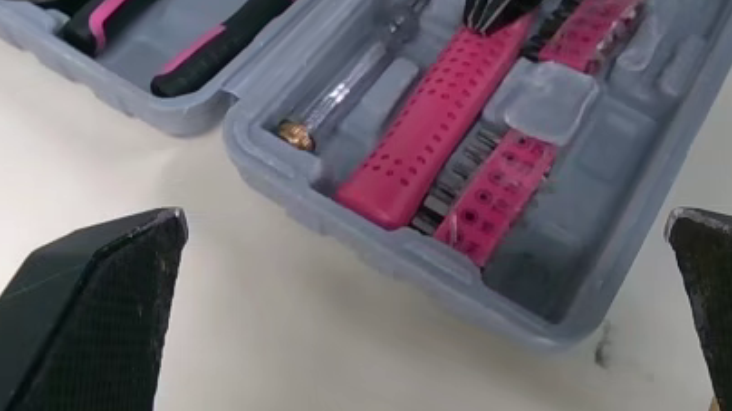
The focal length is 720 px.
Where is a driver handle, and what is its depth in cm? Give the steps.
Position in the image: (428, 116)
Edges: (413, 92), (467, 129)
Size in the image = sqrt((467 - 413)^2 + (129 - 92)^2) = 65 px
True size: about 2.1 cm
Distance from the camera = focal length * true size / size in the image = 720 * 2.1 / 65 = 23.3 cm
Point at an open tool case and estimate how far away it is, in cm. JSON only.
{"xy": [636, 234], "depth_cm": 20.0}
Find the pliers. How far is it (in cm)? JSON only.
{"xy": [260, 15], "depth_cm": 24.1}
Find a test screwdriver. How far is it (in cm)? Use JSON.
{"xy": [354, 80], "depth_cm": 23.2}
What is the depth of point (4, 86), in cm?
23.5
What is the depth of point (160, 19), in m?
0.245
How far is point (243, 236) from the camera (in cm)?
21.0
